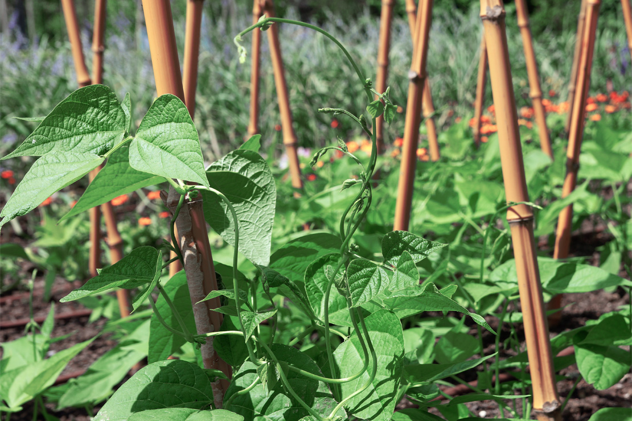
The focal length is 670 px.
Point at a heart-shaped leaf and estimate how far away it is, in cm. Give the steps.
Location: (78, 125)
Opposite edges: (2, 157), (122, 108)
Size in the image = √((122 − 2)² + (157 − 108)²) = 130 px
Actual size ≈ 9.8 cm
Distance = focal length × actual size ÷ size in the image = 670 × 9.8 ÷ 130 = 50.5 cm
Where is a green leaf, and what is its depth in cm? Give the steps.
Location: (428, 304)
Opposite edges: (384, 300), (493, 331)
Size in the image = √((493 − 384)² + (331 − 300)²) = 113 px
Actual size ≈ 9.2 cm
Distance = focal length × actual size ÷ size in the image = 670 × 9.2 ÷ 113 = 54.5 cm
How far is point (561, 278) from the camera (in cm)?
81.0
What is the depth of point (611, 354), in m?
0.789
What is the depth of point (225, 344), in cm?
58.9
